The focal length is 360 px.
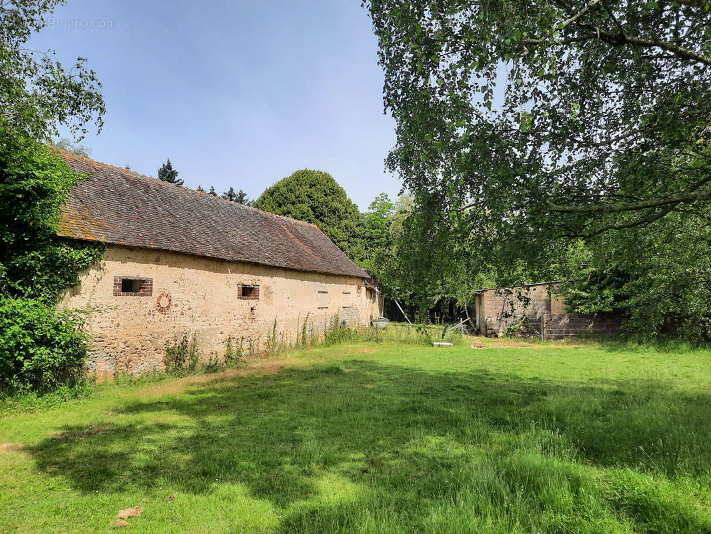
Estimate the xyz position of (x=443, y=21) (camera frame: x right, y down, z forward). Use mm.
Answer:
(1081, -3021, 4473)

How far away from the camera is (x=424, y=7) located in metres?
4.85

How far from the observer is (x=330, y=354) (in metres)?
14.7

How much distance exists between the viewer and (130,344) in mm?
9516

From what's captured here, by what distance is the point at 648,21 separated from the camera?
5457 millimetres

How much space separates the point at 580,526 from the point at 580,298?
18.0 metres

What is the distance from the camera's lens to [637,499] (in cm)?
346

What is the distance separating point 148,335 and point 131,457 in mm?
5719

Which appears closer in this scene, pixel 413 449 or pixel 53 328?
pixel 413 449

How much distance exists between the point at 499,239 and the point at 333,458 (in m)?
4.16

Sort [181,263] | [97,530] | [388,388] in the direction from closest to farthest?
[97,530]
[388,388]
[181,263]

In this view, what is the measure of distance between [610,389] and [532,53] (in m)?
7.80

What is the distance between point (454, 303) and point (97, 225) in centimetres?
2475

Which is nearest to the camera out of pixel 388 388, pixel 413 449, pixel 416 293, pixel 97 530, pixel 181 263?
pixel 97 530

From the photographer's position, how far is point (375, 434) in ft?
19.1

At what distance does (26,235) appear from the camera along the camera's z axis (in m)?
7.66

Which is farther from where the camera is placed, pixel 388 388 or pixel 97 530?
pixel 388 388

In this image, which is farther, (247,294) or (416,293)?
(247,294)

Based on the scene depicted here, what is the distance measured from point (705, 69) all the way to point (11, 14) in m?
13.2

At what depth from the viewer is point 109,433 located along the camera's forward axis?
582 centimetres

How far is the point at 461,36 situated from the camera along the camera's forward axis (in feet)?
15.5

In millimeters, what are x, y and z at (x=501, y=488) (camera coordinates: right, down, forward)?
(1463, 2226, 3643)

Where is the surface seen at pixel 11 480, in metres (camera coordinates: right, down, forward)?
(-4.04, 2.50, 4.25)
